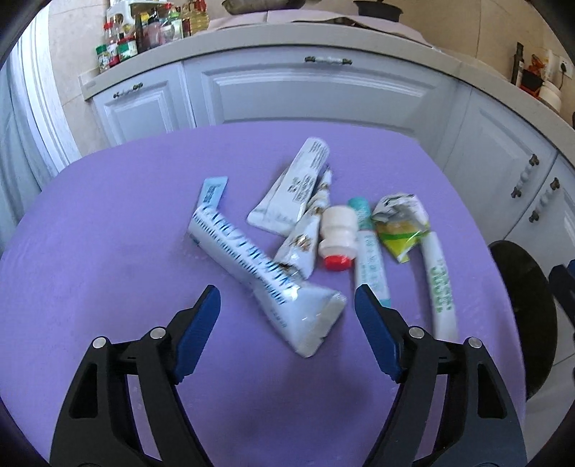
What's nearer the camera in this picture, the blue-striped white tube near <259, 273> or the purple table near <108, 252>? The blue-striped white tube.
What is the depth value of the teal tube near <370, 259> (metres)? 0.139 metres.
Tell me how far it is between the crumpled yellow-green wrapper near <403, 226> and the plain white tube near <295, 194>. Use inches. 3.4 inches.
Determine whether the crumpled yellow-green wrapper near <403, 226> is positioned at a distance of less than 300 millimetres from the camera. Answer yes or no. Yes.
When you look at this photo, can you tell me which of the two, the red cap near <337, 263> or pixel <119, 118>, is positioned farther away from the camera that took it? Pixel <119, 118>.
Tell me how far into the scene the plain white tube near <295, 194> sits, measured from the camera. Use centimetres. 16.9 centimetres.
